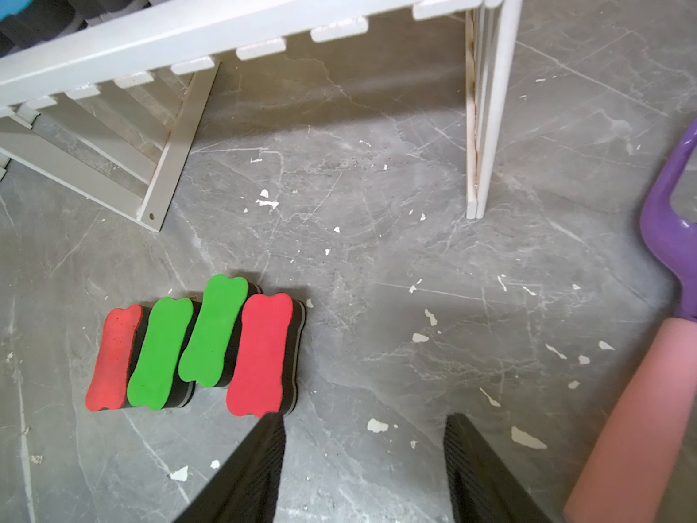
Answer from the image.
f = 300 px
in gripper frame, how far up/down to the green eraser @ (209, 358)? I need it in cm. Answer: It's 6 cm down in the gripper's frame.
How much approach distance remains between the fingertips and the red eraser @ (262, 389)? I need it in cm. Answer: Approximately 7 cm.
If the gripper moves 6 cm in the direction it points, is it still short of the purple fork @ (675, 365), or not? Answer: no
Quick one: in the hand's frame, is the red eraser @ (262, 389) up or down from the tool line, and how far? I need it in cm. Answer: You'd move 6 cm down.
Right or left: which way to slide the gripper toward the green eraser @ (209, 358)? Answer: The answer is left.
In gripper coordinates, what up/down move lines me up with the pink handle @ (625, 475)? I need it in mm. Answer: It's 45 mm down in the gripper's frame.
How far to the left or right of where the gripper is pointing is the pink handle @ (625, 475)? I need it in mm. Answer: 113 mm right, roughly.
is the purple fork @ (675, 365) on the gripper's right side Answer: yes
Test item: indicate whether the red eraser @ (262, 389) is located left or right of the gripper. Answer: I'd say left.
